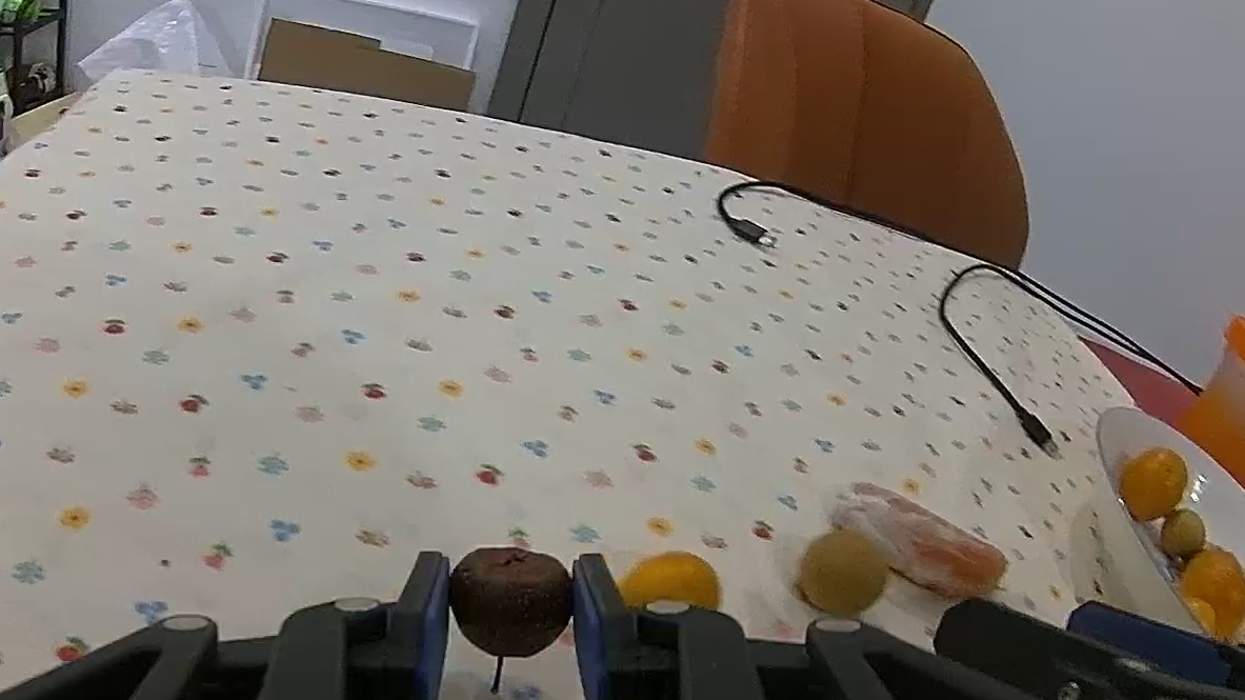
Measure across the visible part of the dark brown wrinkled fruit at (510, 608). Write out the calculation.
Actual size ~ 2.0 cm
Opposite edges: (510, 547), (510, 656)
Size in pixels = 656 - 547 = 109 px
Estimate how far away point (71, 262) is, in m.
0.251
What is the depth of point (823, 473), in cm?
27.0
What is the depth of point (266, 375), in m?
0.235
